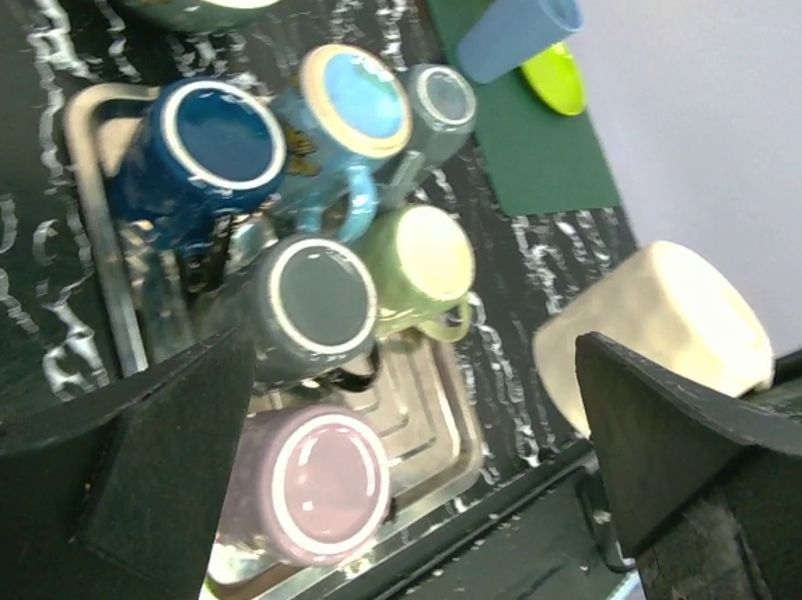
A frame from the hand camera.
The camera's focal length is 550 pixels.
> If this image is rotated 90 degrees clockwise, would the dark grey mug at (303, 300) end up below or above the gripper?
Above.
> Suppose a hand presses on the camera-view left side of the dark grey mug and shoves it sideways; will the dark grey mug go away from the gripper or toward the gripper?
Toward the gripper.
